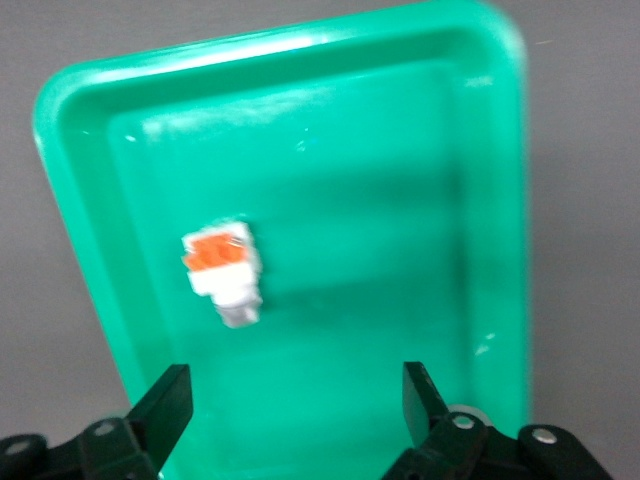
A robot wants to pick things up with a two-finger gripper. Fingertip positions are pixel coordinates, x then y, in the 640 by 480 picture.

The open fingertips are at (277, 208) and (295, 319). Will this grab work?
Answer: No

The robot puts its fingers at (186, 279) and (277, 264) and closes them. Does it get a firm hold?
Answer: Yes

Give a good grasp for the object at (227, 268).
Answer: [[189, 280], [275, 262]]

